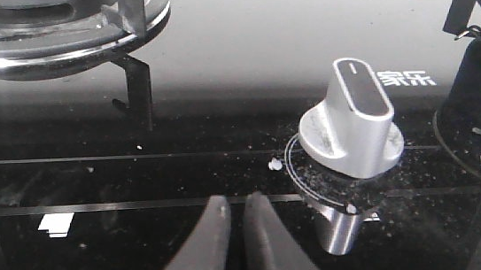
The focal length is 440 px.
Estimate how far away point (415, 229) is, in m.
0.168
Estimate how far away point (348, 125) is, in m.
0.164
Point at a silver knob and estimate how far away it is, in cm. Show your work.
Pixel: (349, 134)
Edges: (332, 169), (381, 85)
Size in pixels = √((381 − 332)² + (169 − 85)²) = 97 px
True size ≈ 3.8 cm
Distance = focal length × true size ÷ size in pixels = 440 × 3.8 ÷ 97 = 17.2 cm
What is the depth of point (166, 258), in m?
0.153
